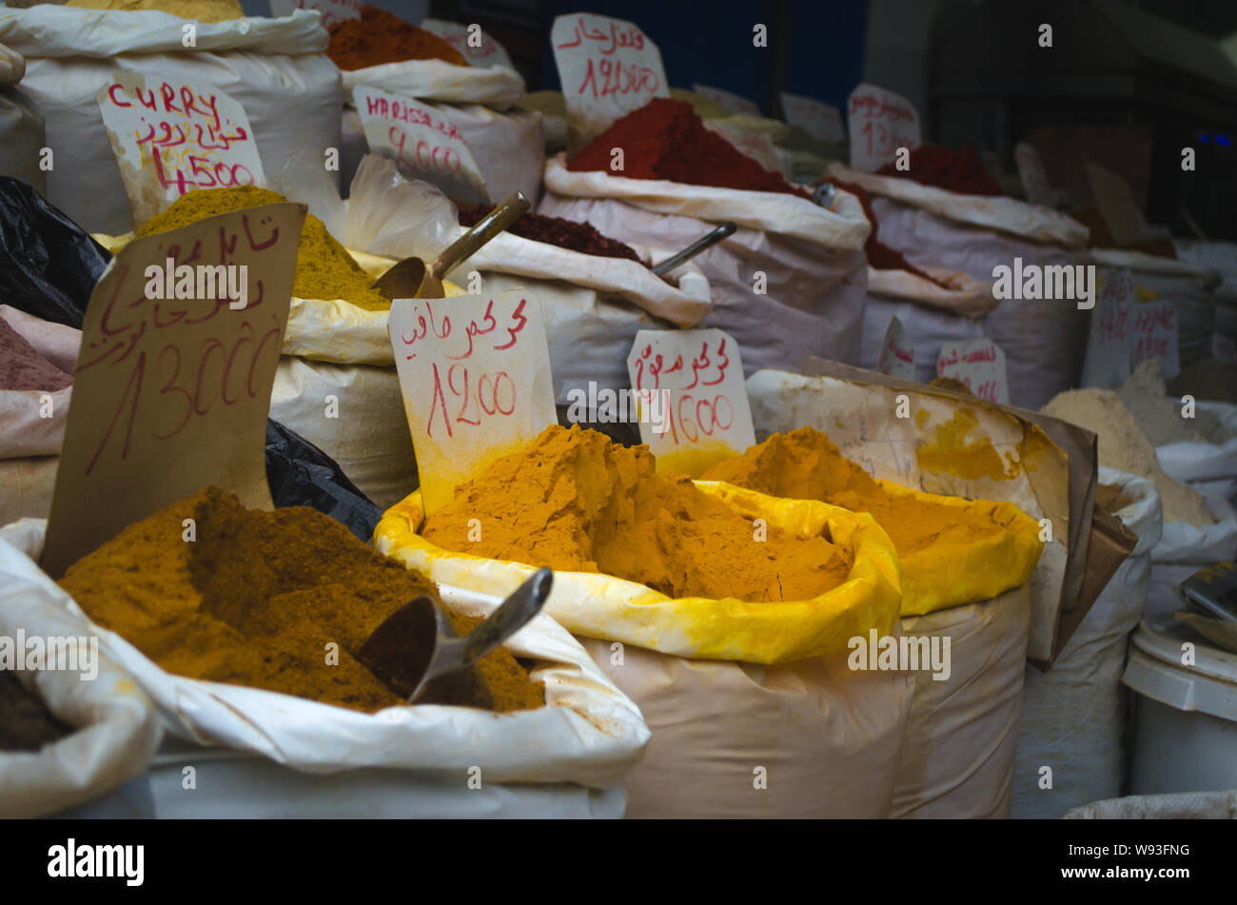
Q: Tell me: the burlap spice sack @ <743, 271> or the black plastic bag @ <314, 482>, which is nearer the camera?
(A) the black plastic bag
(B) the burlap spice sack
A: (A) the black plastic bag
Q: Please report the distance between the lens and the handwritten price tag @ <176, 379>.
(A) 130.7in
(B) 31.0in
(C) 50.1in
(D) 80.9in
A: (C) 50.1in
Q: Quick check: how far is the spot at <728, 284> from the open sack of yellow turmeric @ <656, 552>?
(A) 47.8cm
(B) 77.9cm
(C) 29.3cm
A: (B) 77.9cm
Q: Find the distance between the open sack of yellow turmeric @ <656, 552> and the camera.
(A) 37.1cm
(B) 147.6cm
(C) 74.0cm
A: (B) 147.6cm
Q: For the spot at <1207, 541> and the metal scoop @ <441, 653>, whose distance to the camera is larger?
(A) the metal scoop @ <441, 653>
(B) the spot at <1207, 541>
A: (B) the spot at <1207, 541>
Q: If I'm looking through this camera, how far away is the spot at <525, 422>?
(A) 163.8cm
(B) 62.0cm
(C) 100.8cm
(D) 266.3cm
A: (A) 163.8cm
